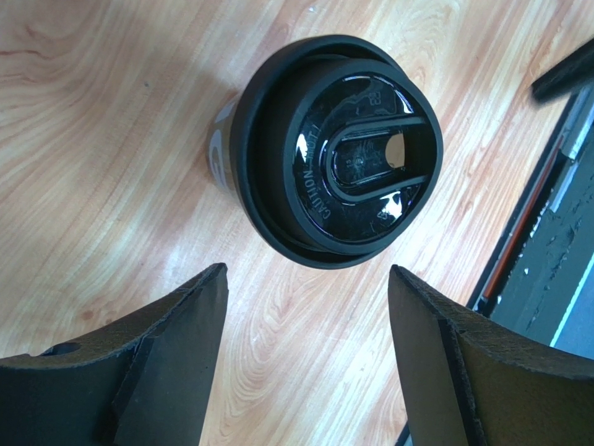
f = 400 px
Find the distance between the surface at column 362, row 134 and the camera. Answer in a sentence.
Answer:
Along the camera's viewing axis, the surface at column 362, row 134 is 142 mm out.
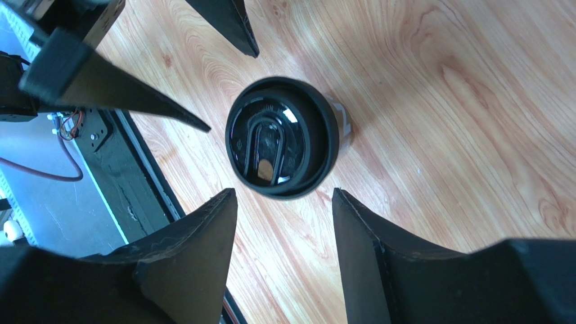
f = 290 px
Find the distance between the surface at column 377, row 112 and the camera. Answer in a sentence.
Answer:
Along the camera's viewing axis, the surface at column 377, row 112 is 261 mm out.
